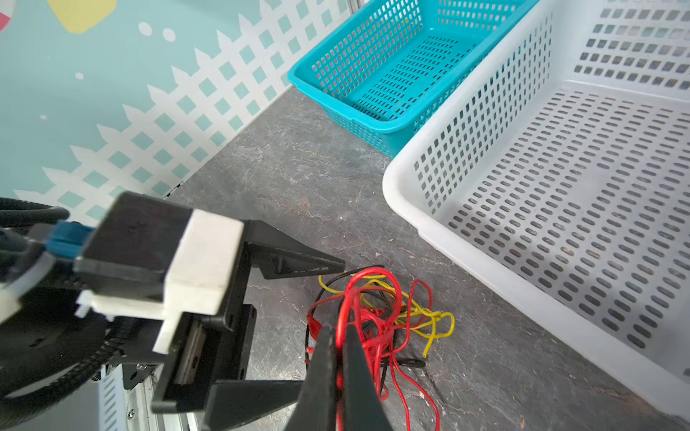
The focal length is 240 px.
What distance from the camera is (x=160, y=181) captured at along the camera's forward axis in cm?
60.0

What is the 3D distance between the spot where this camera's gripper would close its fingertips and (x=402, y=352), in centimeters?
18.7

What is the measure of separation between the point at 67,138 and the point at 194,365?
0.584 m

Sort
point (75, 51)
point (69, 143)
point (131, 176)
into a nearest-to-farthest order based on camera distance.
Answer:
point (75, 51) < point (69, 143) < point (131, 176)

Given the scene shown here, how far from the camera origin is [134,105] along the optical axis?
1.647 feet

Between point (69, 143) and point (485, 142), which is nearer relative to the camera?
point (485, 142)

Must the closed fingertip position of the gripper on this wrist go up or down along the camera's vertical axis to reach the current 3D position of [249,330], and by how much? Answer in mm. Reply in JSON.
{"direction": "down", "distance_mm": 44}

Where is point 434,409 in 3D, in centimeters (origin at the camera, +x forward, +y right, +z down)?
(20.6, 8.2, 16.3)

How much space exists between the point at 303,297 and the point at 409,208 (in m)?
0.186

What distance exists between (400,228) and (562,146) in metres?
0.206

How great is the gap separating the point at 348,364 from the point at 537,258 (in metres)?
0.259

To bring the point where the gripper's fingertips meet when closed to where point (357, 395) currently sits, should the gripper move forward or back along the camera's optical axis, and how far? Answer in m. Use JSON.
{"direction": "back", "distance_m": 0.037}

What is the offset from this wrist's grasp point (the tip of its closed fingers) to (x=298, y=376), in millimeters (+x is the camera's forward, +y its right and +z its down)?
(172, -44, 126)

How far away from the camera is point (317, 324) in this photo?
27.0 cm

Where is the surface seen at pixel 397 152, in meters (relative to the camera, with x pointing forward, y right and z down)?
(0.329, 0.080, -0.068)

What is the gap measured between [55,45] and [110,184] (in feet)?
0.822

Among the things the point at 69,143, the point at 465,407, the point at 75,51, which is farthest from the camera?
the point at 69,143

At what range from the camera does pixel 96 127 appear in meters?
0.481

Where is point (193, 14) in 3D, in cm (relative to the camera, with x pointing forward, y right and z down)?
(48.9, -29.4, -36.3)

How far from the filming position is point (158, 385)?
4.95 inches

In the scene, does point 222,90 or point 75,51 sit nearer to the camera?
point 75,51

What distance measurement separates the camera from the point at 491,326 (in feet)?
0.757

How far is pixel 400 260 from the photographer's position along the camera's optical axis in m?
0.292

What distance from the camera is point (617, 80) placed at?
11.50 inches

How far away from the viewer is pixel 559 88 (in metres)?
0.323

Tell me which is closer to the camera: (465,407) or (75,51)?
(465,407)

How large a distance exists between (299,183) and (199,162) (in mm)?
371
